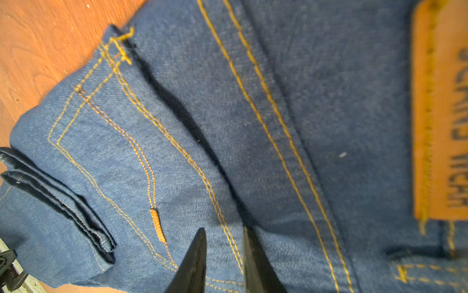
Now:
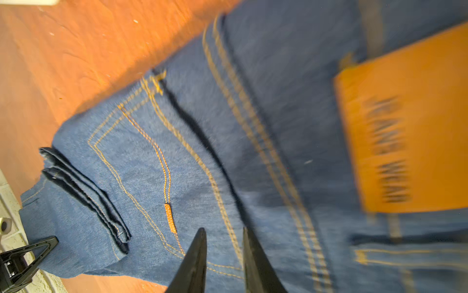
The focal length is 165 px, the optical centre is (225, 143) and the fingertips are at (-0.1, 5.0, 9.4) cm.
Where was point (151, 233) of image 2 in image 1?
[138, 242]
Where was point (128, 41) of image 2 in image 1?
[83, 30]
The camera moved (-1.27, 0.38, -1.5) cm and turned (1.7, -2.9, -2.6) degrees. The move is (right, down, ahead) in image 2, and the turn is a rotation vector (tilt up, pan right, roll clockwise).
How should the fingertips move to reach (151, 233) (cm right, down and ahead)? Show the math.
Match in image 1: (138, 242)
Lens distortion: small
Corrected for the turn = (138, 242) rotated by (-1.7, 2.9, 2.6) degrees = (143, 242)
Parallax in y = 242 - 233 = 9 px, too small to triangulate
Depth: about 18.6 cm
Right of the camera: about -8.3 cm
Down from the camera: about 9.6 cm
From the fingertips = (right, down, depth) - fingertips = (-8.3, 9.6, 18.6) - (-0.1, 5.0, 9.4) = (-8.2, 4.6, 9.2) cm
Between the fingers? no
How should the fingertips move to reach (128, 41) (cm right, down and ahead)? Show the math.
Match in image 1: (83, 30)
Lens distortion: small
Corrected for the turn = (83, 30) rotated by (-1.7, 2.9, 2.6) degrees = (104, 36)
Parallax in x = 104 - 128 = -24 px
Pixels from centre = 104 - 225 = -121 px
Depth = (focal length * move right - pixels from centre * move ahead) / parallax = (165 * (-1.27) - (-121) * (-1.5)) / (-24) = (-209.55 - 181.5) / (-24) = -391.05 / (-24) = 16.3 cm
Right of the camera: about -9.5 cm
Down from the camera: about -9.4 cm
From the fingertips = (right, down, depth) - fingertips = (-9.5, -9.4, 16.3) - (-0.1, 5.0, 9.4) = (-9.4, -14.4, 6.9) cm
Between the fingers? no
